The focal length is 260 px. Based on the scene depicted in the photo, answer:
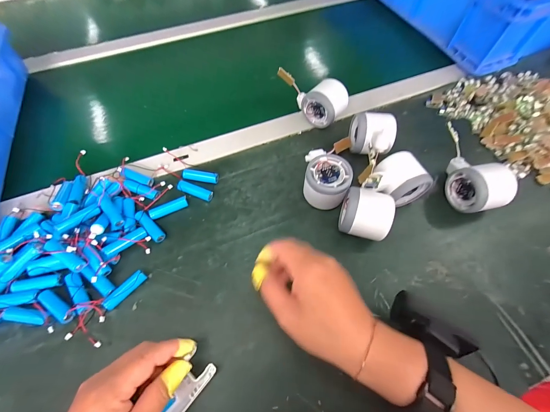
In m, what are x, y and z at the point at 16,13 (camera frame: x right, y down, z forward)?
(-0.793, -0.593, 0.798)

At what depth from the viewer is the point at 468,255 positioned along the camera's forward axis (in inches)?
12.92

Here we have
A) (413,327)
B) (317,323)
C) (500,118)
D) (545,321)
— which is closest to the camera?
(317,323)

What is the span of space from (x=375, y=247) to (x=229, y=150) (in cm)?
26.1

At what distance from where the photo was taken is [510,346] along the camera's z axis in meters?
0.282

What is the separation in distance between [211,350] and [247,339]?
4.0cm

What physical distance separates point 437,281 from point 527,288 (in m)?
0.101

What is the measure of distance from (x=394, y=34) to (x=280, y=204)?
612mm

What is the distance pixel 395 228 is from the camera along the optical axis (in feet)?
1.141

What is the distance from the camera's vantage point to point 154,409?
0.216m

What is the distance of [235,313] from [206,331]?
3.6 centimetres

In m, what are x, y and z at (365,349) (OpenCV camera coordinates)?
(0.072, 0.114, 0.206)

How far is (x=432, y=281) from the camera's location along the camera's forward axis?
31.1 cm

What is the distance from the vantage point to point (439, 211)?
36.4 cm

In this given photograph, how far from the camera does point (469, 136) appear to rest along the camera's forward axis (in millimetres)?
428

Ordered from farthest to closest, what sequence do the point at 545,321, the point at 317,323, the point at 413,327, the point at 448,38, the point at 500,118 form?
the point at 448,38 → the point at 500,118 → the point at 545,321 → the point at 413,327 → the point at 317,323

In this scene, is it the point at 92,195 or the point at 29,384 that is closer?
the point at 29,384

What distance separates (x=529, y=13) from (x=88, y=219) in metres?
0.700

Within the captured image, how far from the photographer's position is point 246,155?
1.348ft

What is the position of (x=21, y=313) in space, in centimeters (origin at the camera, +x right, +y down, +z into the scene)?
(-28.2, 12.0, 28.9)

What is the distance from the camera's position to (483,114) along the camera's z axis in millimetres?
435

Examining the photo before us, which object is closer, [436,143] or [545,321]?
[545,321]
